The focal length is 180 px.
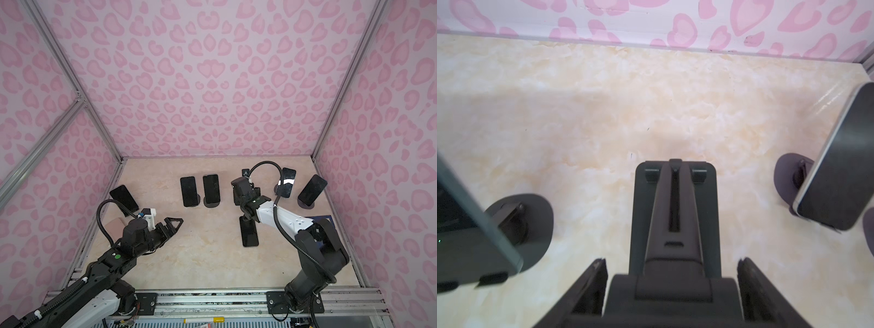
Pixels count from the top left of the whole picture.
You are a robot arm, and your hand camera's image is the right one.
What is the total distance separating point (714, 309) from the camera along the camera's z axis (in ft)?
0.193

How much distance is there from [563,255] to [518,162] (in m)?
0.129

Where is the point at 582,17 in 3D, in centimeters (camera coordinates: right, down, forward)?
(-13.0, -24.8, 34.4)

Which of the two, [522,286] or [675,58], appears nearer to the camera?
[522,286]

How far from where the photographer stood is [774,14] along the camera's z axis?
1.039ft

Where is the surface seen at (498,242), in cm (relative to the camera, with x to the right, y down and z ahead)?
(-11.3, 5.3, 14.2)

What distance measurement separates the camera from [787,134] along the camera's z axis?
27.7cm

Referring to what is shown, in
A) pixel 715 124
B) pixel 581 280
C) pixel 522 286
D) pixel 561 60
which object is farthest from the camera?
pixel 561 60

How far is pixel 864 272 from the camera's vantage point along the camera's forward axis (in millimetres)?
201

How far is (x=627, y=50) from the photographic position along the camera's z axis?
344mm

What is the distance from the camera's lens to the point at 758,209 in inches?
9.07

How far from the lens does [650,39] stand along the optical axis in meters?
0.369

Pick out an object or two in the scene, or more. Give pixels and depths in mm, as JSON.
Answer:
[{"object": "empty stand", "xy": [673, 198], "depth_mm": 114}]

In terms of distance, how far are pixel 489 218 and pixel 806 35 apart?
0.538 metres

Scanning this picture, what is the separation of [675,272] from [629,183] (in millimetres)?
176

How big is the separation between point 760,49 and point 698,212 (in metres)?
0.393

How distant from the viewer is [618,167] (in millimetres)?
251

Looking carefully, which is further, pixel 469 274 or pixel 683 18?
pixel 683 18
